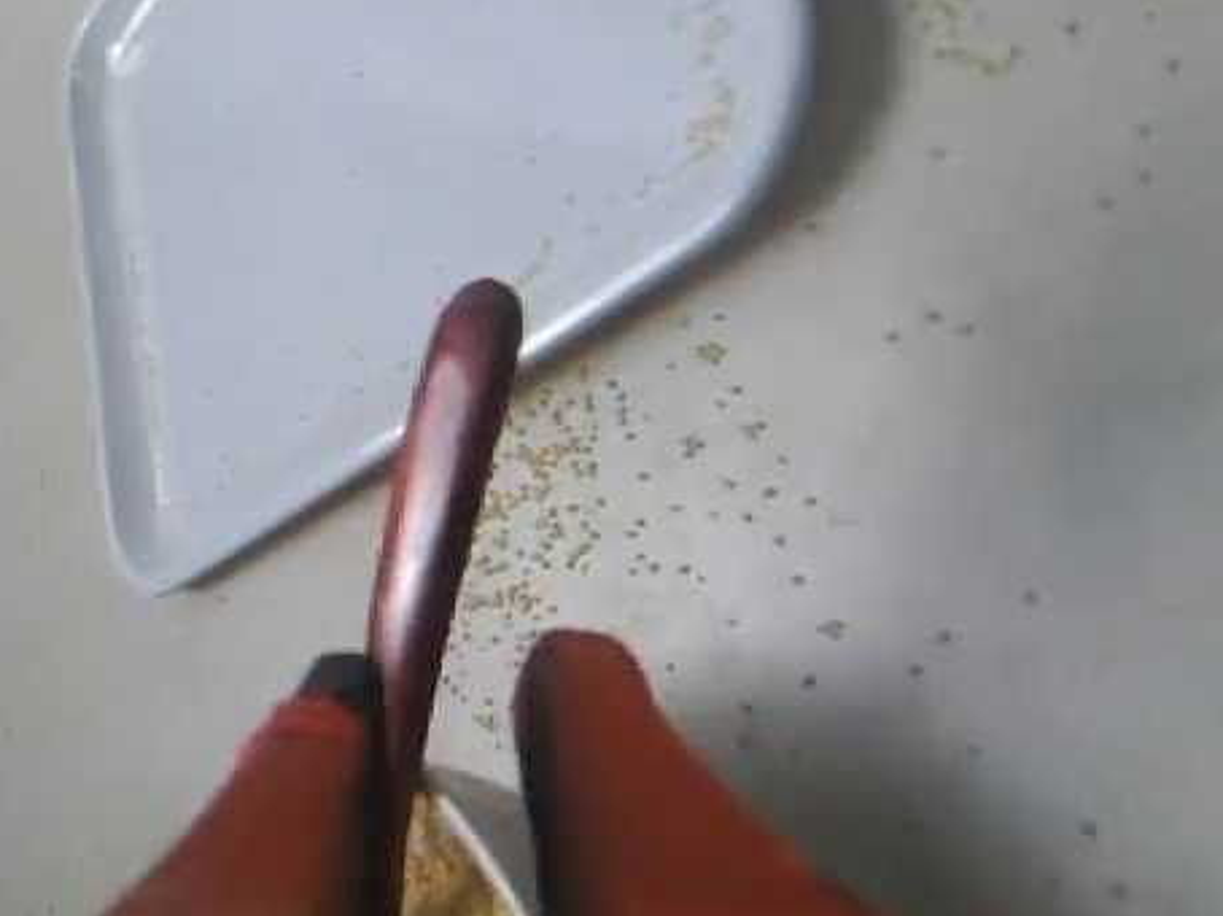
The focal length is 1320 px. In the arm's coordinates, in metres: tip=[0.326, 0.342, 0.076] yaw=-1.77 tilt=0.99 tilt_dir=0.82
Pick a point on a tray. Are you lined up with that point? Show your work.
Tray: pixel (410, 49)
Going straight down, the gripper lands at: (1002, 696)
Offset right in the picture ≈ -0.136 m
Offset up in the picture ≈ 0.126 m
Picture right, in the arm's axes = (cos(yaw), sin(yaw)) = (cos(-1.77), sin(-1.77)) = (-0.198, -0.980)
Picture up, in the arm's axes = (-sin(yaw), cos(yaw)) = (0.980, -0.198)
Move = offset right · picture right + offset up · picture up = -0.136 · (-0.198, -0.980) + 0.126 · (0.980, -0.198) = (0.150, 0.108) m
New position = tip + move = (0.326, 0.342) + (0.150, 0.108) = (0.476, 0.450) m
Distance to move = √(0.150² + 0.108²) = 0.185 m
Lined up (within 0.02 m)? 0.185 ≥ 0.02, so no
